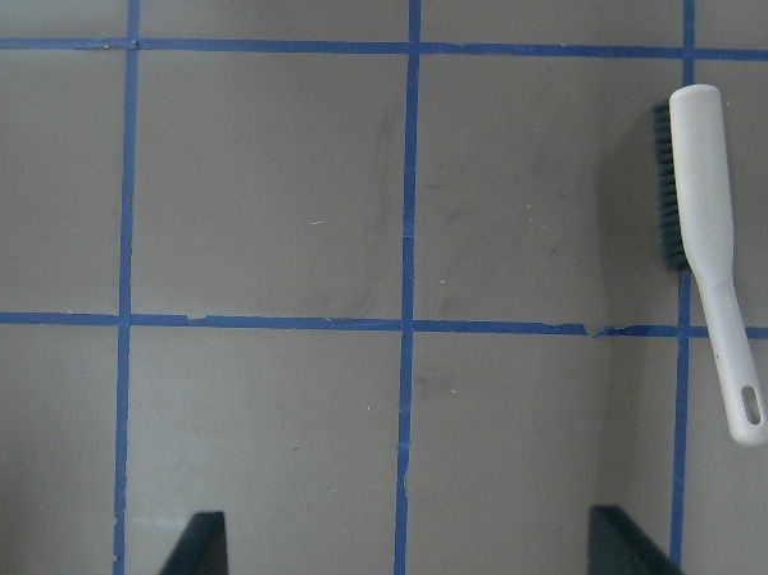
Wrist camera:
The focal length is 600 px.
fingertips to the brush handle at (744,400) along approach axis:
26.8 centimeters
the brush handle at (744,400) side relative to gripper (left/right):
Right
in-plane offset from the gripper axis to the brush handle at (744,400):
Right 26.2 centimeters, down 3.6 centimeters
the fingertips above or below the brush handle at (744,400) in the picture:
Below
